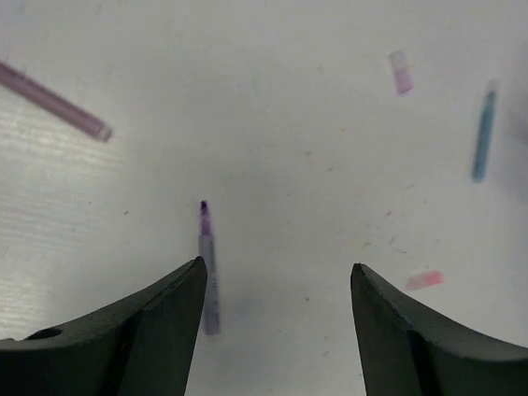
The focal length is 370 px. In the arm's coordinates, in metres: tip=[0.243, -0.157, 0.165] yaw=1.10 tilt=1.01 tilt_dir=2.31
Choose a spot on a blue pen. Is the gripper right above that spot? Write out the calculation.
Blue pen: pixel (486, 125)
Spot straight below the gripper: (190, 254)
Offset right in the image ≈ 0.321 m
Offset up in the image ≈ 0.145 m
Image right, in the arm's axes = (cos(yaw), sin(yaw)) = (cos(1.10), sin(1.10)) = (0.454, 0.891)
Image up, in the arm's axes = (-sin(yaw), cos(yaw)) = (-0.891, 0.454)
Move = offset right * image right + offset up * image up = 0.321 * (0.454, 0.891) + 0.145 * (-0.891, 0.454) = (0.017, 0.352) m
New position = tip + move = (0.243, -0.157) + (0.017, 0.352) = (0.260, 0.195) m
Length of the move = sqrt(0.017^2 + 0.352^2) = 0.352 m
Lined up (within 0.02 m)? 0.352 >= 0.02, so no
